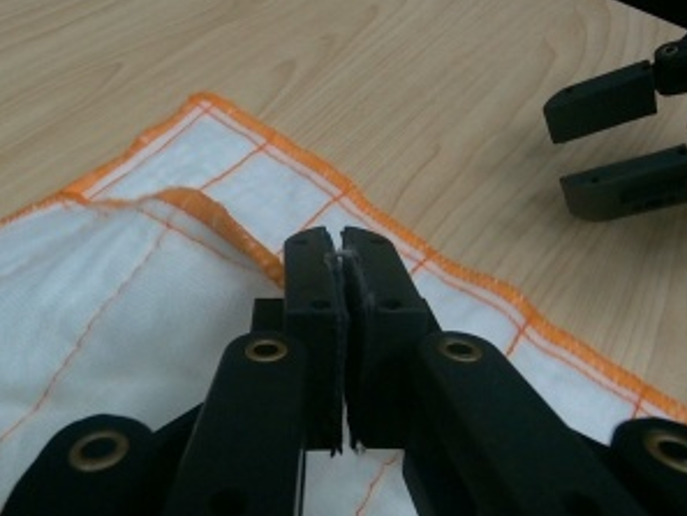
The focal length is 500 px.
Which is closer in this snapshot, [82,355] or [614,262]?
[82,355]

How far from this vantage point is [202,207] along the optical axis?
198 millimetres

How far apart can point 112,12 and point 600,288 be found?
0.29m

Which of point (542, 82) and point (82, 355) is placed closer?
point (82, 355)

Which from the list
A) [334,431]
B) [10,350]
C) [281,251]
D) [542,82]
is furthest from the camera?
[542,82]

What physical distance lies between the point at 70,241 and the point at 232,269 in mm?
64

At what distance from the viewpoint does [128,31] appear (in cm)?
26.9

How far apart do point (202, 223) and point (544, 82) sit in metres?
0.22

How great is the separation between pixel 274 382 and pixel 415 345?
0.079 ft

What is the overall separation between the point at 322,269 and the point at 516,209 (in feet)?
0.56

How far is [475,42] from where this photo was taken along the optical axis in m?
0.31

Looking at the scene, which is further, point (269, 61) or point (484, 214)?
point (269, 61)

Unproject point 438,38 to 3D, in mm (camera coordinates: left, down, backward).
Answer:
(-56, -133, -310)

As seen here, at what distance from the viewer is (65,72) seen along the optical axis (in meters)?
0.24

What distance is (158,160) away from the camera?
0.22m

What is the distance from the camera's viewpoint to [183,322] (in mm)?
170

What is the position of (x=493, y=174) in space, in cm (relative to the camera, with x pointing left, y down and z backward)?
(-7.1, -4.0, -24.8)

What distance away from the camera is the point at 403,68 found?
28.7 centimetres

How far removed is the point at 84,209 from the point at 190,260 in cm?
5.5

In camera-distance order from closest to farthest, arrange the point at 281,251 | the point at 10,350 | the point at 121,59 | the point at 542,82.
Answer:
the point at 10,350
the point at 281,251
the point at 121,59
the point at 542,82

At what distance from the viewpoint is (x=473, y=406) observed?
0.06 m

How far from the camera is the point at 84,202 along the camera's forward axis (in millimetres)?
197

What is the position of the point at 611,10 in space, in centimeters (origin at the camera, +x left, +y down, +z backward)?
(-18.2, -16.9, -36.2)
